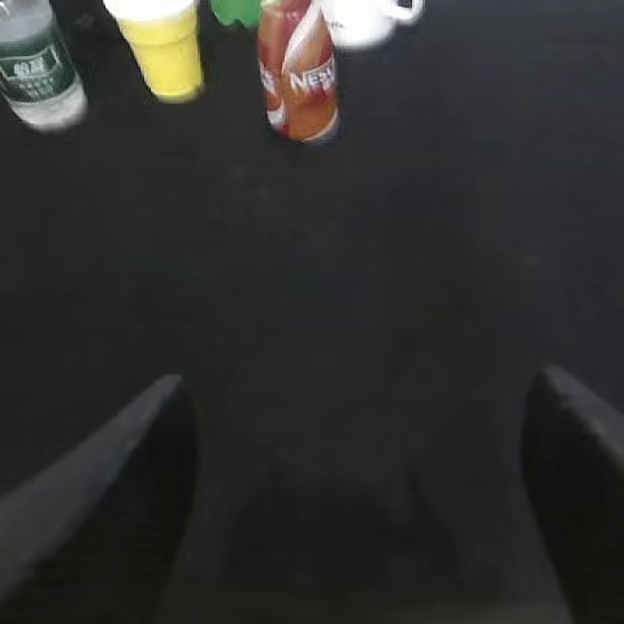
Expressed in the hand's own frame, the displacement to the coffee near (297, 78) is 3.8 cm to the left, 2.3 cm up and 35.6 cm forward.
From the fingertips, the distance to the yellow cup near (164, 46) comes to 45.0 cm.
